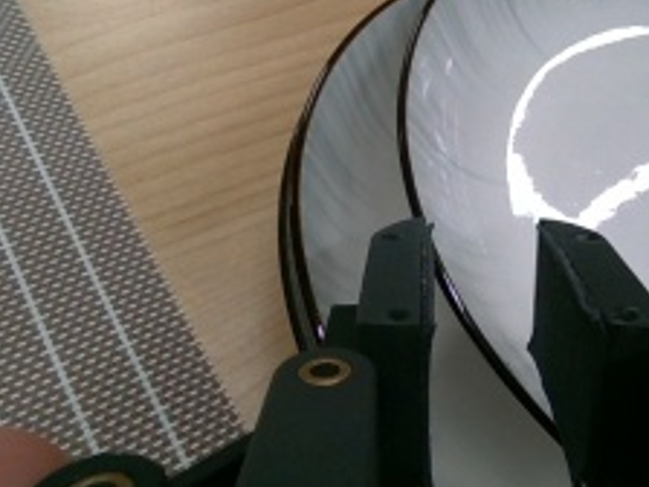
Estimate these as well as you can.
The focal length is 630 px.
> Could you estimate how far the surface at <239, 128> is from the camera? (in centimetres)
around 17.4 centimetres
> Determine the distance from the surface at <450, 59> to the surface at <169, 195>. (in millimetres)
around 77 millimetres
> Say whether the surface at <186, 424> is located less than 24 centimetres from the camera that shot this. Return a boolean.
true
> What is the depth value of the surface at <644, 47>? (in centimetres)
around 17.9 centimetres
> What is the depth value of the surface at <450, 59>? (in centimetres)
around 15.5 centimetres
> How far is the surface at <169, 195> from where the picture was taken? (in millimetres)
around 160 millimetres
